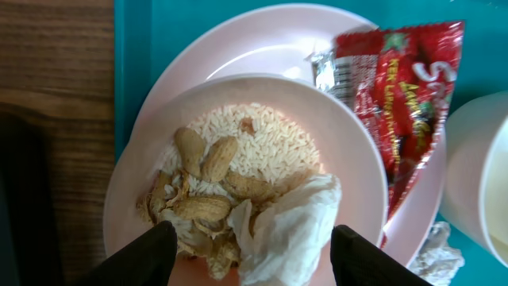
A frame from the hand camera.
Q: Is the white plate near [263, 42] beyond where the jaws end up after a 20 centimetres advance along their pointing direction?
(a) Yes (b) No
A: b
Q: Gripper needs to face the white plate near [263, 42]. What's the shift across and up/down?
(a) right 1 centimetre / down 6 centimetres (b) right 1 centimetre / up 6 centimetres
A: b
